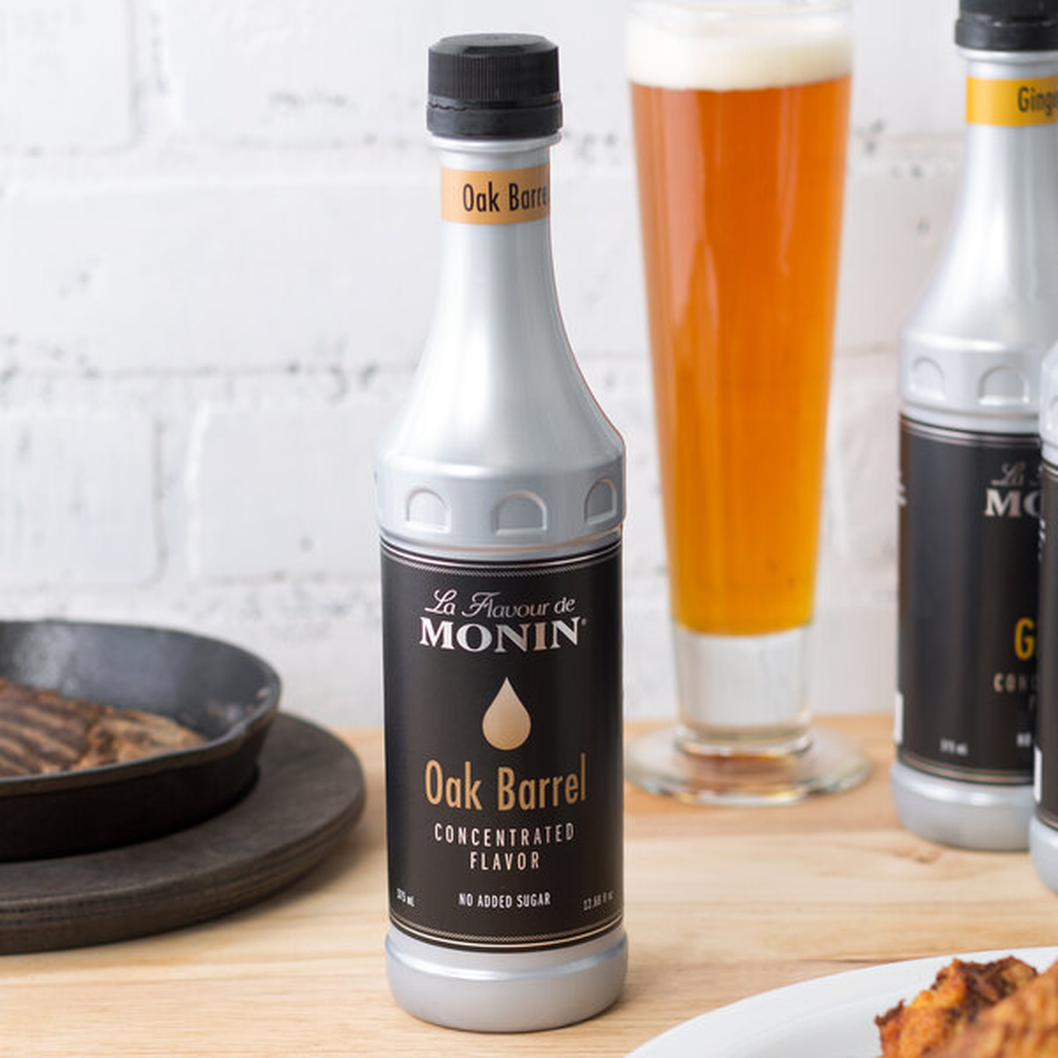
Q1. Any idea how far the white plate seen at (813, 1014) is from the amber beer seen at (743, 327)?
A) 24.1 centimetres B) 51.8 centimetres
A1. A

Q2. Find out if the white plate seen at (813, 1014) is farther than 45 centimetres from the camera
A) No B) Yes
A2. B

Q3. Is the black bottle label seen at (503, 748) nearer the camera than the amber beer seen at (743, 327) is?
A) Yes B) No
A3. A

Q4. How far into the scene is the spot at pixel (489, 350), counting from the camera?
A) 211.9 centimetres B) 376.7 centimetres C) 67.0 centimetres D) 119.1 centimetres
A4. C

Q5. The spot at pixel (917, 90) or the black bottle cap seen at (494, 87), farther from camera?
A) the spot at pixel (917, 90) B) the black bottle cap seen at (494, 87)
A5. A

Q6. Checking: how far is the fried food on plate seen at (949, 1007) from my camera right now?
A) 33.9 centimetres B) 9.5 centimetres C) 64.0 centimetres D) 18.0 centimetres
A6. C

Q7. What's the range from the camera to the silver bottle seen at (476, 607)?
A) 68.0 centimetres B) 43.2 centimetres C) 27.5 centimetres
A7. A

